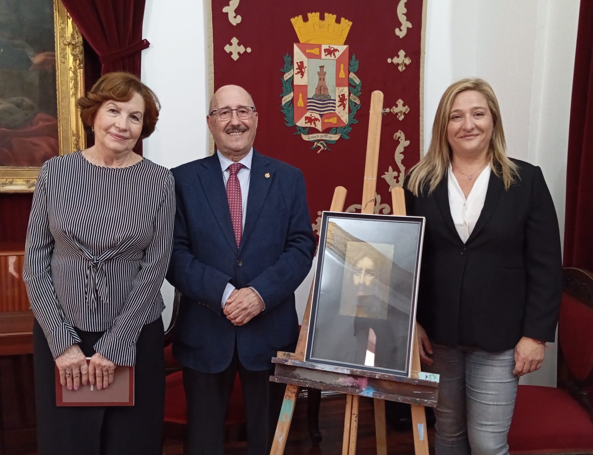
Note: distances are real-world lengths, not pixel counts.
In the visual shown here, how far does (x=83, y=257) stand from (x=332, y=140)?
6.21ft

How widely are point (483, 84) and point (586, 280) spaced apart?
939 millimetres

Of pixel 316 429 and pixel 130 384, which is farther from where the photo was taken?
pixel 316 429

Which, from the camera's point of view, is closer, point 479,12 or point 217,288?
point 217,288

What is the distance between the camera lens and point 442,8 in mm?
3070

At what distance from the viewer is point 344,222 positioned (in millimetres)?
1618

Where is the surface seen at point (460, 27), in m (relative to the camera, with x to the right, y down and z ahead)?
(1.10, -1.34, 3.10)

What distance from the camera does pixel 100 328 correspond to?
4.72 feet

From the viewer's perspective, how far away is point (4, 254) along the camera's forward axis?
2236mm

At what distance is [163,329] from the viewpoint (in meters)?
1.62

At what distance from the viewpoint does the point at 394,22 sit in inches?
117

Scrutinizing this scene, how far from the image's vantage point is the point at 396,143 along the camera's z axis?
306 centimetres

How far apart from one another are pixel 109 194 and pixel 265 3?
184 centimetres

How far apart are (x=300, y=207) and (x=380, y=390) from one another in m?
0.69

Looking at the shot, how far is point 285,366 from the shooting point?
4.89ft

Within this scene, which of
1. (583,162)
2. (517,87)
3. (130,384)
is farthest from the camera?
(517,87)

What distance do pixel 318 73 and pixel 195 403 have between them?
6.83 feet

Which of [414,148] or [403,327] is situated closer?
[403,327]

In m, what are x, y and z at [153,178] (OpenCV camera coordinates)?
(-0.47, -0.16, 1.54)

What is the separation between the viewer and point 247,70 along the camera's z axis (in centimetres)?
279

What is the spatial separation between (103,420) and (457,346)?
3.87ft

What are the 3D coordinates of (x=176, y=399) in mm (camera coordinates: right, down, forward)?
(-503, 720, 1933)

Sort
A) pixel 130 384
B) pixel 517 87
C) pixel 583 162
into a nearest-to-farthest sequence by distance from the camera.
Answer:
pixel 130 384
pixel 583 162
pixel 517 87
